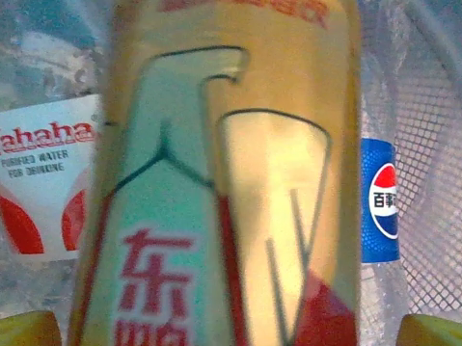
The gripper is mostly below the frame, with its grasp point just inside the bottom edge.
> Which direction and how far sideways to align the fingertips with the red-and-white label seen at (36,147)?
That's 0.059 m to the left.
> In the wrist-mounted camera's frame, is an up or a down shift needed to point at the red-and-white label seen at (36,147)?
Looks like up.
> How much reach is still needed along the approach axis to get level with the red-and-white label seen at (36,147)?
The red-and-white label seen at (36,147): 0.040 m.
